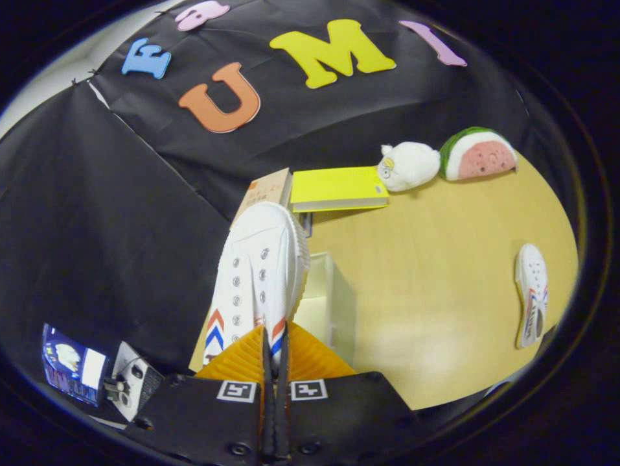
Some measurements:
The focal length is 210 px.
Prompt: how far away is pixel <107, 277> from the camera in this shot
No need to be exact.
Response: 510 millimetres

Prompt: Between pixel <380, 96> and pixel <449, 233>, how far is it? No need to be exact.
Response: 562 millimetres

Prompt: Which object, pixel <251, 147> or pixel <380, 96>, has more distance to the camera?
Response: Pixel <251, 147>

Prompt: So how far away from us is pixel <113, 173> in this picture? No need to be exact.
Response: 552 millimetres

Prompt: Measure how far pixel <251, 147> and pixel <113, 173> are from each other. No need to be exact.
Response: 638 millimetres

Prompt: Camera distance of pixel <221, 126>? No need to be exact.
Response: 689 millimetres

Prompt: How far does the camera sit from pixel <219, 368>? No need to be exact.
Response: 75 millimetres

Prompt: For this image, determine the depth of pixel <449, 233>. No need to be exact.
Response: 407 millimetres

